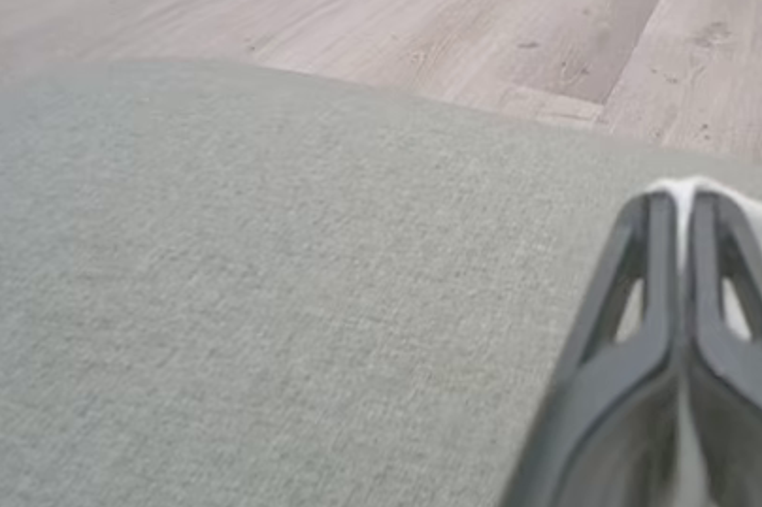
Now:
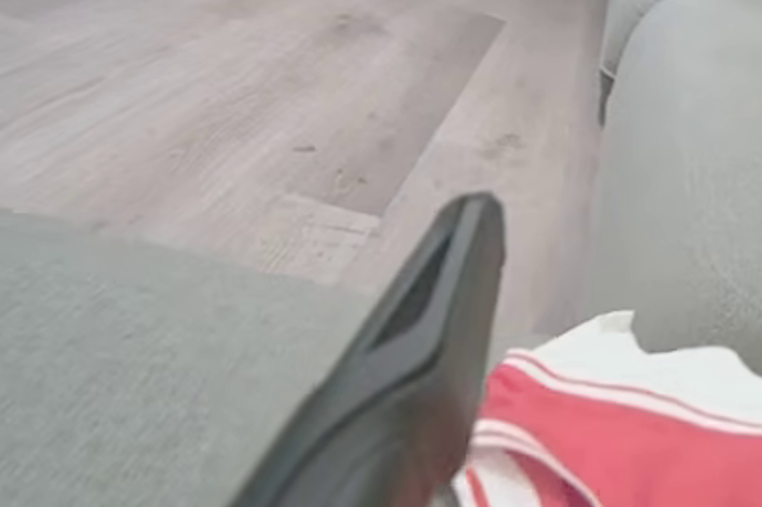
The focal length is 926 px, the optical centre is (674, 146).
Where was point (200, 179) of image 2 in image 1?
[441, 77]
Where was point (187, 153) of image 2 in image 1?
[426, 54]
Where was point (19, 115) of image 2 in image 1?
[281, 29]
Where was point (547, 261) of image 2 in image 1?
out of view
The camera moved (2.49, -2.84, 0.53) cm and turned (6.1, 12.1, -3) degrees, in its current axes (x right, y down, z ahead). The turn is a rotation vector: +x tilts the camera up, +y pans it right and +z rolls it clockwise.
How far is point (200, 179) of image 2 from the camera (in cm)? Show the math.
Match in image 1: (441, 77)
Lens distortion: small
With the camera's turn undone = (441, 77) rotated by (-6.1, -12.1, 3) degrees = (221, 156)
Shift in y = 156 - 179 = -23 px
Pixels from centre = 156 - 146 = 10 px
Depth = (focal length * move down - pixels from centre * move ahead) / shift = (926 * (-2.84) - 10 * 0.53) / (-23) = (-2629.84 - 5.3) / (-23) = -2635.14 / (-23) = 114.6 cm
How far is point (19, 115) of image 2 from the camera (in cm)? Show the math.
Match in image 1: (281, 29)
Lens distortion: too large to triangulate
Depth ~ 113.6 cm
